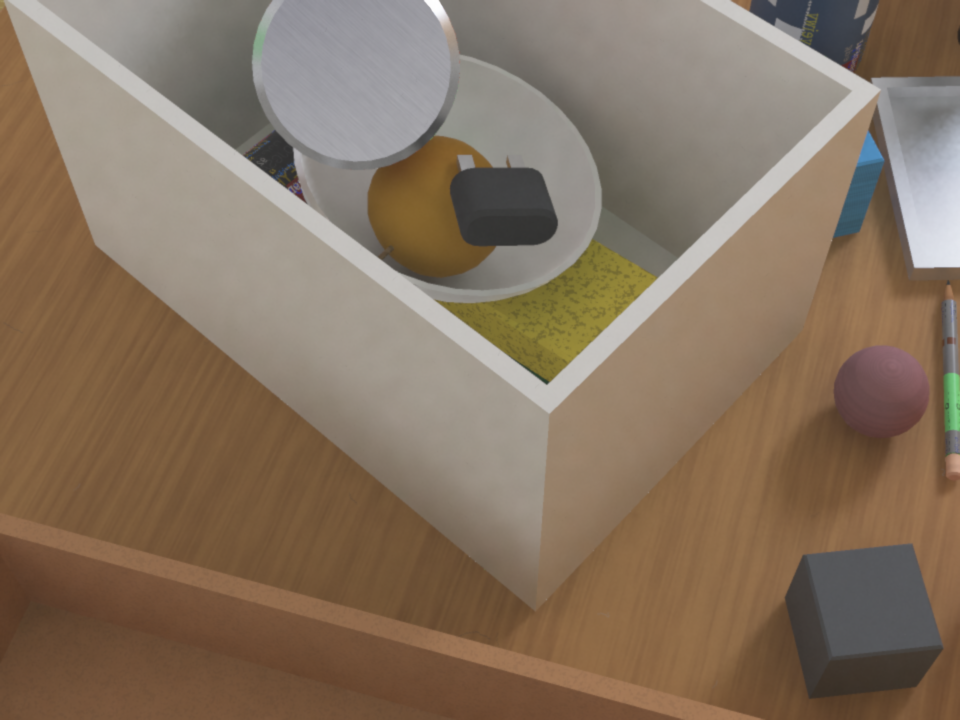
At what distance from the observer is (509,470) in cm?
55.0

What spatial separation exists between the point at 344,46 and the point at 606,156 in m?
0.179

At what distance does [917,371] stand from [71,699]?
39.7cm

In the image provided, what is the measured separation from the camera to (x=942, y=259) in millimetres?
724

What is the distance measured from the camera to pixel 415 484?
25.07 inches

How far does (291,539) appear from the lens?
25.75 inches

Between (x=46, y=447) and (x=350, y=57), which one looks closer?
(x=350, y=57)

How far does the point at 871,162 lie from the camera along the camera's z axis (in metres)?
0.697

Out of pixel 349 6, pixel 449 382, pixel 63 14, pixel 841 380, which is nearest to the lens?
pixel 449 382

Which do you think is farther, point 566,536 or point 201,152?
point 566,536

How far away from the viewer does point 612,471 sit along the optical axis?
597 millimetres

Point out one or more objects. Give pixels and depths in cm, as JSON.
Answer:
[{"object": "charger", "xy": [502, 204], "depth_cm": 58.8}, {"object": "block", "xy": [862, 621], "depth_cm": 58.2}]

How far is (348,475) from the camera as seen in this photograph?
67.2cm

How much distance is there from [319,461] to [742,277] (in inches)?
8.66

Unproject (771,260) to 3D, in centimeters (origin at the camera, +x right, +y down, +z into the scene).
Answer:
(12.0, -4.1, 59.5)

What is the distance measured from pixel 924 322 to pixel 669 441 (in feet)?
0.541

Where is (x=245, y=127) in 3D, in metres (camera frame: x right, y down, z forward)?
(-0.125, -0.124, 0.771)

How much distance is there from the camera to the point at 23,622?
24.80 inches
